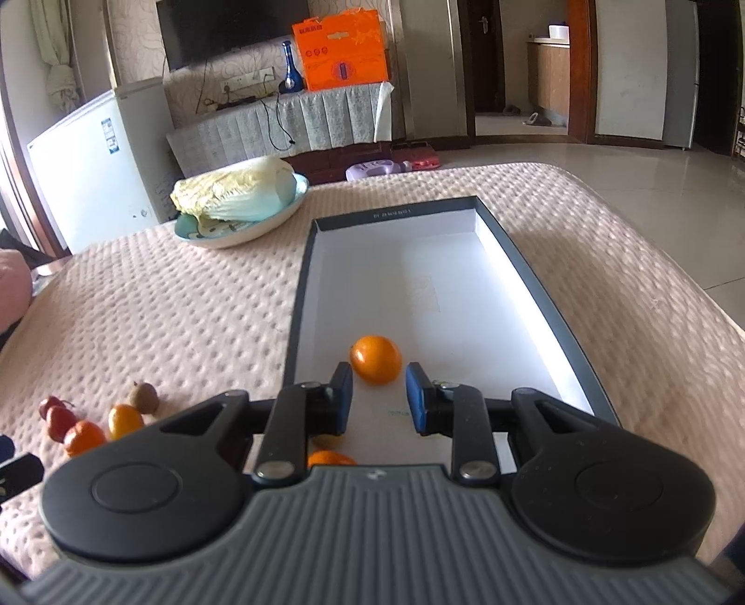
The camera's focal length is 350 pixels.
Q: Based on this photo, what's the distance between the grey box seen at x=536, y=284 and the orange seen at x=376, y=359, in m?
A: Just about 0.124 m.
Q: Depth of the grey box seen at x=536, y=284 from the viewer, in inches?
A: About 9.0 in from the camera.
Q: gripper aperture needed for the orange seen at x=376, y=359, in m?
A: roughly 0.035 m
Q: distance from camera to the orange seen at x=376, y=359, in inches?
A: 8.2 in from the camera.
